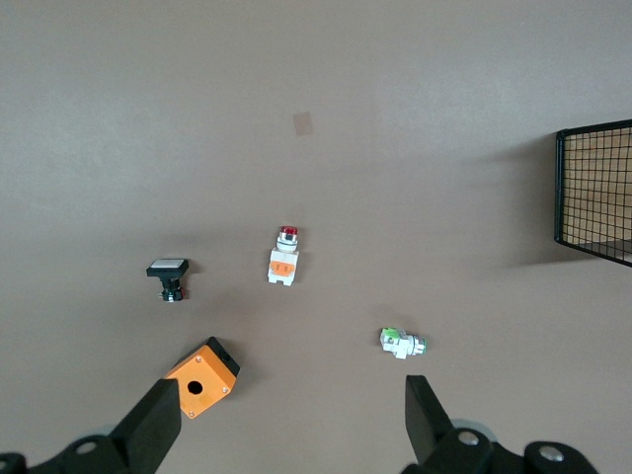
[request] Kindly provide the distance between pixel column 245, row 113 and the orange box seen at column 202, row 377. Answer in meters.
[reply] ~0.372 m
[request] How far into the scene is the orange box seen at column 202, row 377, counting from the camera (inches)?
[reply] ~21.1 in
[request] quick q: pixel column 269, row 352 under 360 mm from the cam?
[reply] Nope
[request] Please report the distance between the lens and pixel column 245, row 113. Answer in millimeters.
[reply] ~521 mm
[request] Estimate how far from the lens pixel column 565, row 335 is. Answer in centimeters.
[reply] ~57.7 cm
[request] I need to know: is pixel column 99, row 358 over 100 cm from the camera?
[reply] Nope
